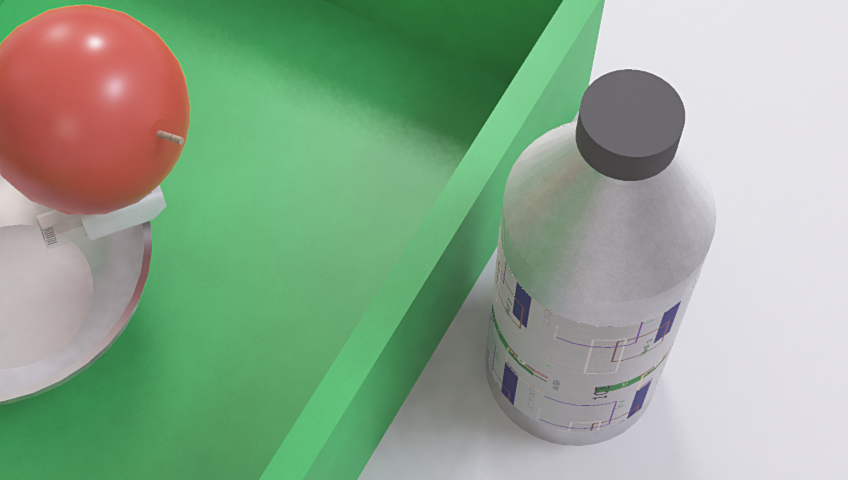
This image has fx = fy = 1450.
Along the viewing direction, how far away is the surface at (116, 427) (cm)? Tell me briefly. Maybe 54.6 centimeters.
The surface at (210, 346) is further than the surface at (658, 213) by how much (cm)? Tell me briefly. Approximately 13.4 centimeters.
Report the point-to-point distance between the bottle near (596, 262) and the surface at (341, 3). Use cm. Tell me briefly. Approximately 24.9 centimeters.
